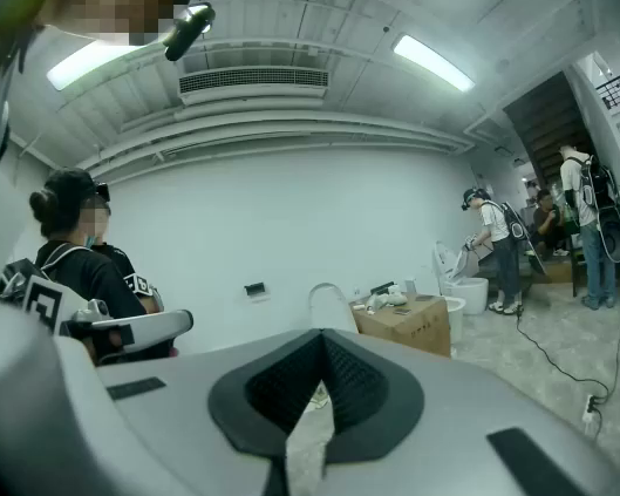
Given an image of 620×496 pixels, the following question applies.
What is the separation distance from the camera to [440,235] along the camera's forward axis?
213.0cm

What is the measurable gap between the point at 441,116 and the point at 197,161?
131.72 inches

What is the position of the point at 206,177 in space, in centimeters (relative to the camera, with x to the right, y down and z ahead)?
(-108.3, -72.1, 165.0)

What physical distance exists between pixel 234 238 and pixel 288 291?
2.363 ft

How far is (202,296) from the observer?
4.978 ft

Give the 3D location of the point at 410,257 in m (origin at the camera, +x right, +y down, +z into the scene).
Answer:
(1.244, 0.121, 1.977)

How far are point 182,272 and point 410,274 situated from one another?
248.8cm

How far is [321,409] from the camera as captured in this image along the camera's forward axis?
1035mm

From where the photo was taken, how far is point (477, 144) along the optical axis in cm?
215.0

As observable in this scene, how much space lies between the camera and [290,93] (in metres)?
1.285

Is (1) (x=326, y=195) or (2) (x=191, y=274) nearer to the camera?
(2) (x=191, y=274)

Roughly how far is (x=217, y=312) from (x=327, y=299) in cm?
103.3

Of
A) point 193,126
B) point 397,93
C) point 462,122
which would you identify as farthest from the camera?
point 462,122

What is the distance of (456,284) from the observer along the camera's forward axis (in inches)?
68.49

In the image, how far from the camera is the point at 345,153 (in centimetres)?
199.6

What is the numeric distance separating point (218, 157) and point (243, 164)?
11.61 inches

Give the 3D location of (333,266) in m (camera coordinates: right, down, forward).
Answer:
(0.237, 0.192, 1.779)

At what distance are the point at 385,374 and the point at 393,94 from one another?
8.384 feet

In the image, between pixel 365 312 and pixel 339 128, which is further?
pixel 339 128

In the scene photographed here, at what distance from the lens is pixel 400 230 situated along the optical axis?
78.47 inches

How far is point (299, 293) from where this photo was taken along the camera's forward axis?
1.688 m

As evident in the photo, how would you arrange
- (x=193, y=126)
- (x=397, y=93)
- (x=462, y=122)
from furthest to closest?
(x=462, y=122) → (x=397, y=93) → (x=193, y=126)

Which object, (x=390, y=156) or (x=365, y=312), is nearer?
(x=365, y=312)
